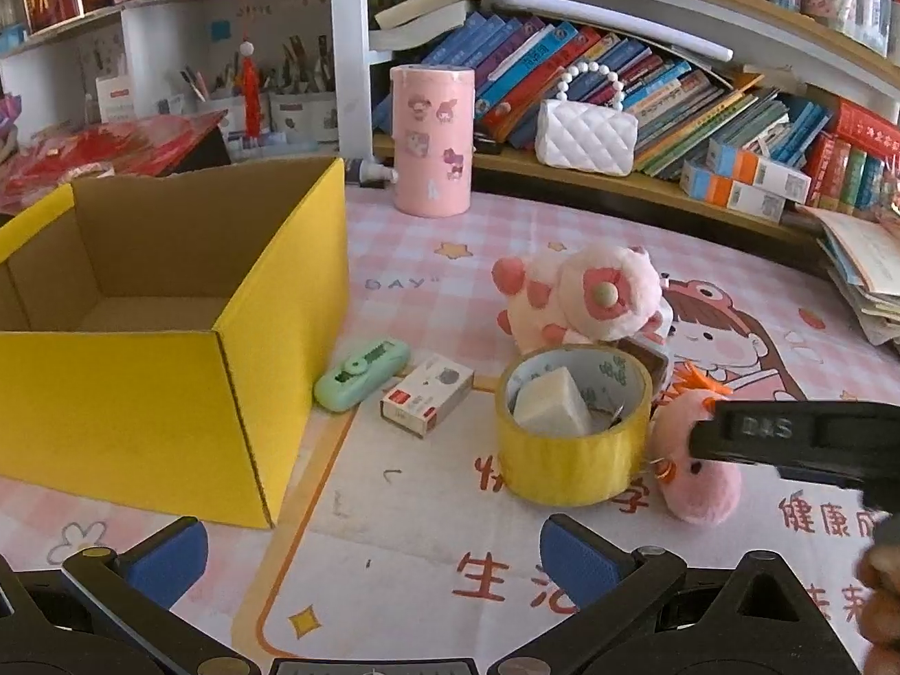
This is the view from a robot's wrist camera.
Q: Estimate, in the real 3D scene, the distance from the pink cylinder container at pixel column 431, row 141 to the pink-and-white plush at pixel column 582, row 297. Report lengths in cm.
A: roughly 29.5 centimeters
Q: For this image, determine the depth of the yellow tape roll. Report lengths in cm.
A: Its depth is about 22.5 centimeters.
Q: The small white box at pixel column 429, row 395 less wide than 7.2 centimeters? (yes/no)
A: yes
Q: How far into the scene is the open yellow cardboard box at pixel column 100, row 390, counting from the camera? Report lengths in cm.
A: 19.3 centimeters, roughly.
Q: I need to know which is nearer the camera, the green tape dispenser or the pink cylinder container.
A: Going with the green tape dispenser.
